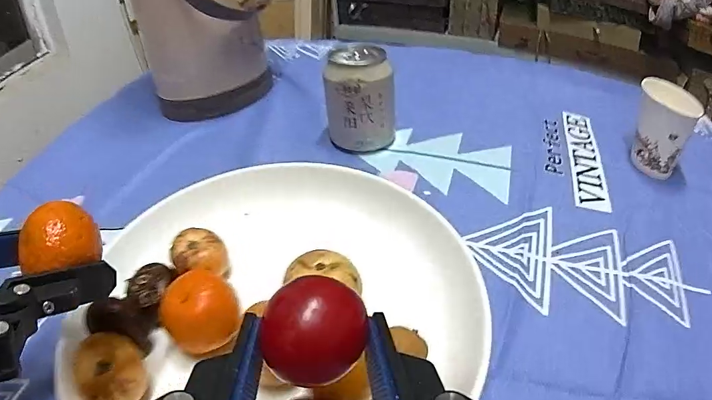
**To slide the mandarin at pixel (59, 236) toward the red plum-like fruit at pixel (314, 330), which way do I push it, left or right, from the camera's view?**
right

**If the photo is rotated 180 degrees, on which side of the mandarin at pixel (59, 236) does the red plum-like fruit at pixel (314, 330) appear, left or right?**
left

